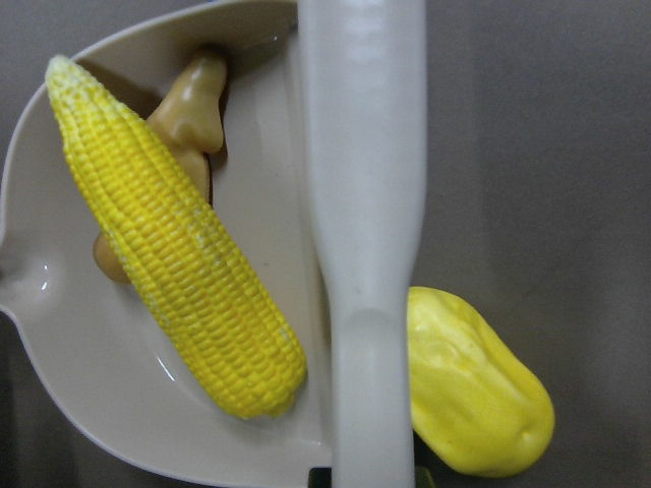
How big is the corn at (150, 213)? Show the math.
True size ≈ 20.0 cm
Edges: (50, 63), (282, 411)
Size in pixels = √((282 - 50)² + (411 - 63)²) = 418 px
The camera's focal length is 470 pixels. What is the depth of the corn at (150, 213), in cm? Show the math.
Depth = focal length · true size / size in pixels = 470 · 20.0 / 418 = 22.5 cm
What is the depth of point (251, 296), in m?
0.234
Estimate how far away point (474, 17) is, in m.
0.223
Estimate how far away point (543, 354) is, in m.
0.228
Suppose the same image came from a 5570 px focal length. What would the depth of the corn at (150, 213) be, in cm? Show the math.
Depth = focal length · true size / size in pixels = 5570 · 20.0 / 418 = 266.5 cm
